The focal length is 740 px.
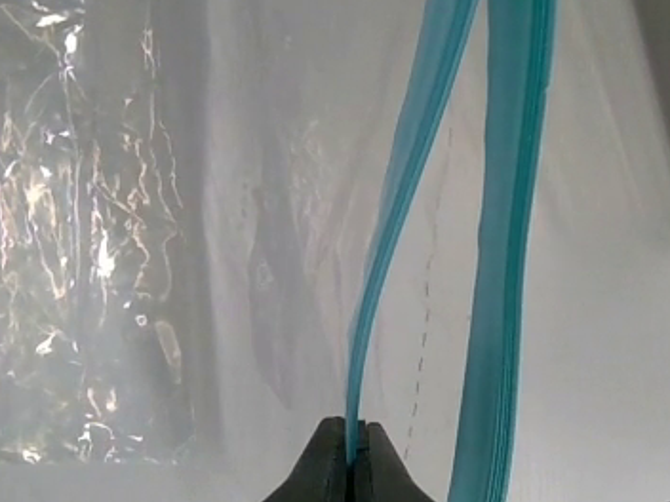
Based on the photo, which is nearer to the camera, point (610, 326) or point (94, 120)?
point (94, 120)

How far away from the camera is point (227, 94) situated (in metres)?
0.281

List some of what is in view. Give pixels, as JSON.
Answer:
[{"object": "blue zipper", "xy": [501, 259]}]

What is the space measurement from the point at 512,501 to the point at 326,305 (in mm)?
168

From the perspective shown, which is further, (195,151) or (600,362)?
(600,362)

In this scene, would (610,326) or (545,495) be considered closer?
(610,326)

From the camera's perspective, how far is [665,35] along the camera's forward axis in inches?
12.83

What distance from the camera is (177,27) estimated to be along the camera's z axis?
0.269 metres

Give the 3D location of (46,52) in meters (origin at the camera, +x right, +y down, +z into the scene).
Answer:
(-0.096, -0.065, 0.260)

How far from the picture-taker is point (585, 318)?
0.364m

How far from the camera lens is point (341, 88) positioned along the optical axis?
0.292m

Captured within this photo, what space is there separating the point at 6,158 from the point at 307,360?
14.2 centimetres

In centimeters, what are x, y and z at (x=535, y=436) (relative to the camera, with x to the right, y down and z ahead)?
(10.6, 9.8, 37.9)

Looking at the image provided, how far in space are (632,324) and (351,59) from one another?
20.1cm

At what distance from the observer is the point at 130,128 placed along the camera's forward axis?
0.900 ft

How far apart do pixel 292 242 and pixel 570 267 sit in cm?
13.8

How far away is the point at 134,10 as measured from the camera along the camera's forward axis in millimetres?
264

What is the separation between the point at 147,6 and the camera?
26.4 centimetres
